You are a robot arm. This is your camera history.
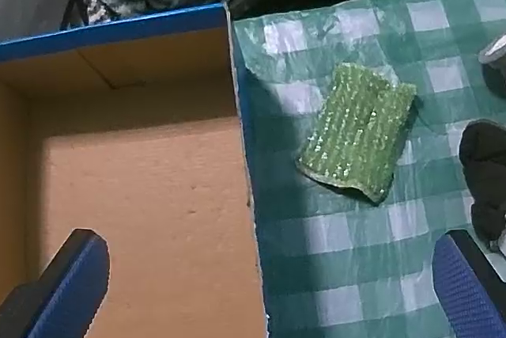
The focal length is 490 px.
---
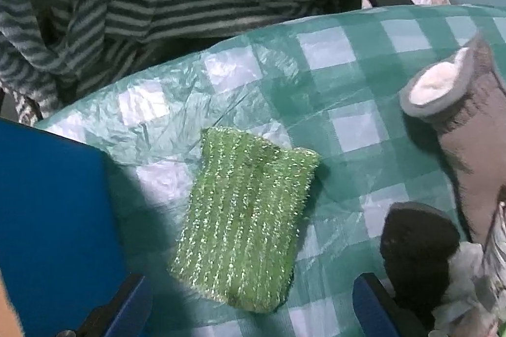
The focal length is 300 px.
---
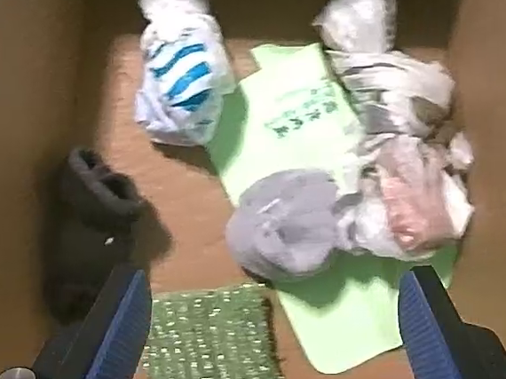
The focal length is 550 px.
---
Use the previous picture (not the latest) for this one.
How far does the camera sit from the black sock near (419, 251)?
15.0 cm
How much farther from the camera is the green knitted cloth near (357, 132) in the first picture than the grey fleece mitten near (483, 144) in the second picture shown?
25.8 cm
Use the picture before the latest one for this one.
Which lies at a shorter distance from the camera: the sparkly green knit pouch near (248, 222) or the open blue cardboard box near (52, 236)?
the open blue cardboard box
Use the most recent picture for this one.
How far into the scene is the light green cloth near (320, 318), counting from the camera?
28.2 cm
